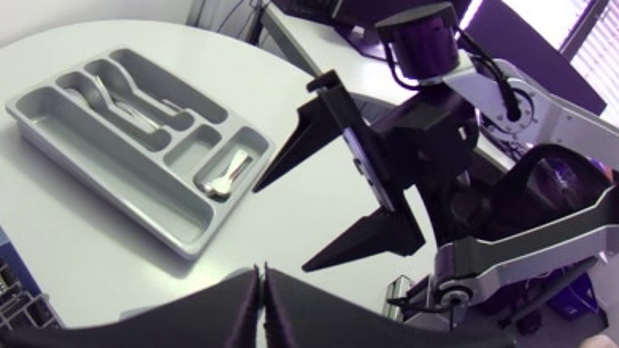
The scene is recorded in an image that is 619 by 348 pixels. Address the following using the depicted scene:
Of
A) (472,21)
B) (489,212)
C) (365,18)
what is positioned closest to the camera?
(489,212)

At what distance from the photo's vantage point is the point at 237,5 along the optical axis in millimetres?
1310

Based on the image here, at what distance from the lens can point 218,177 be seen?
0.536m

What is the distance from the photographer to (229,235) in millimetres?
482

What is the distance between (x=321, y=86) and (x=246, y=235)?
11.58 inches

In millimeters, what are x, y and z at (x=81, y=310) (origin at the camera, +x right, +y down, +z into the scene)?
(-242, 149, 312)

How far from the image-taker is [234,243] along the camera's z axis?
0.477 m

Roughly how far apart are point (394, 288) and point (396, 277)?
0.057 m

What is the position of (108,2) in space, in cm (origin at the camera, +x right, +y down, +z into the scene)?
(-53.4, -48.1, 79.4)

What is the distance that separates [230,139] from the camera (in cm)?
57.2

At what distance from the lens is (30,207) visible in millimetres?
355

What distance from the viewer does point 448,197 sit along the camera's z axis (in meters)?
1.083

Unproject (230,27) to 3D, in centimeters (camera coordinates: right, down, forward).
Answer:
(-32.9, -64.2, 145.5)

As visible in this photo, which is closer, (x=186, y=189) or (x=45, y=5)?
(x=186, y=189)

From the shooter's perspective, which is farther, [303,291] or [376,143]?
[376,143]

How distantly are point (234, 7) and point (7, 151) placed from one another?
3.997 feet

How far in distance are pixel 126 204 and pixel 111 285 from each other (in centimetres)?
9.9

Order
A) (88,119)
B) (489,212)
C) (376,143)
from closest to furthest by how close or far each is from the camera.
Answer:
(376,143), (88,119), (489,212)

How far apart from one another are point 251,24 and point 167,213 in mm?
1206

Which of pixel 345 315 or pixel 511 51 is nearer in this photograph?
pixel 345 315

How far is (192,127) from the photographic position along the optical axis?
53.1 cm

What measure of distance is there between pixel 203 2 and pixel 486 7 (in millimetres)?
1268

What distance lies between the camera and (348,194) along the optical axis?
67.3 cm
